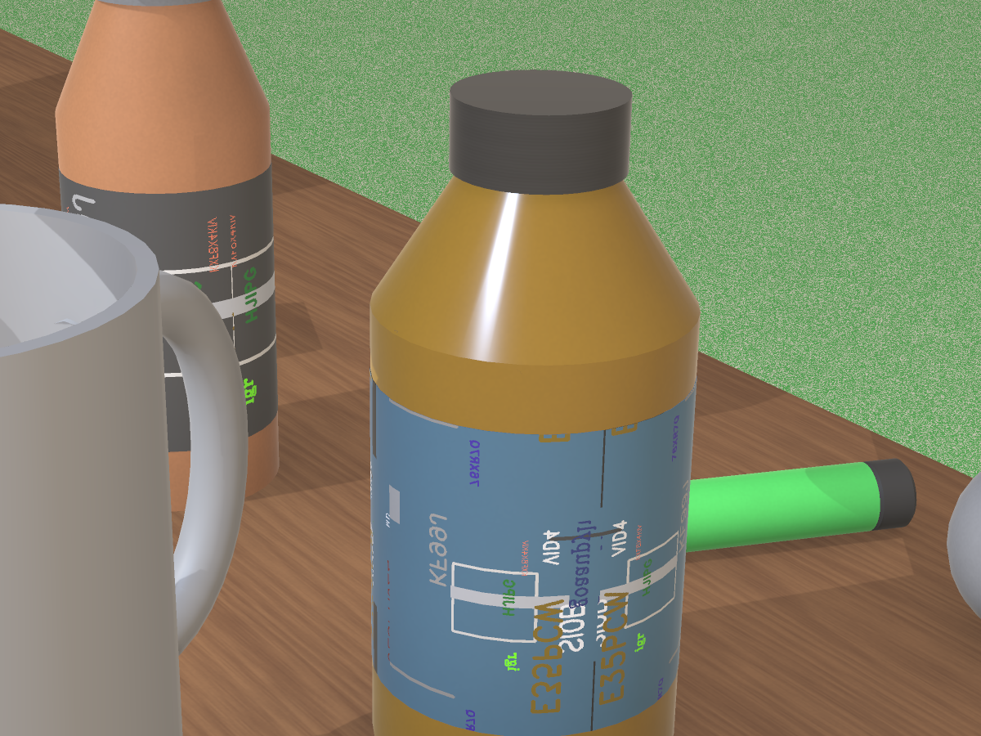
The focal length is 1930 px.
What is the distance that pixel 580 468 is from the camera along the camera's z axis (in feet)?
1.03

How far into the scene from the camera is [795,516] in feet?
1.39

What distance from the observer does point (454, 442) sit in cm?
31.4

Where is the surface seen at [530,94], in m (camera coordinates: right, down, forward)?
(0.006, -0.045, 0.316)

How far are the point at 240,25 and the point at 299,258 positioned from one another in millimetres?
3886

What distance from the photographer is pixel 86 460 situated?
25.6 centimetres

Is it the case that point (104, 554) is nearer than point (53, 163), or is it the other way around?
point (104, 554)

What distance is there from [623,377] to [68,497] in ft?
0.31

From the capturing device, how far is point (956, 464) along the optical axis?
2.29 metres

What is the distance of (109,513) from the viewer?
0.861ft

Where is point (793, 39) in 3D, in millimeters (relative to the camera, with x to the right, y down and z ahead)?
(682, -739, 4354)

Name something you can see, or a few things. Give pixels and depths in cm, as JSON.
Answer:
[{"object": "mug", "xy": [105, 477], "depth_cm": 26.0}]

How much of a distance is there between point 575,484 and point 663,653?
4.4cm

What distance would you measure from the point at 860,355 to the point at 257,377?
2226mm

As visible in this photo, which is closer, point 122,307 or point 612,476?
point 122,307

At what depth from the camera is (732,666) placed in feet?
1.26

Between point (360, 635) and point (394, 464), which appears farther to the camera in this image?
point (360, 635)

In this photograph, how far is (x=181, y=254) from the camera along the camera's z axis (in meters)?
0.42
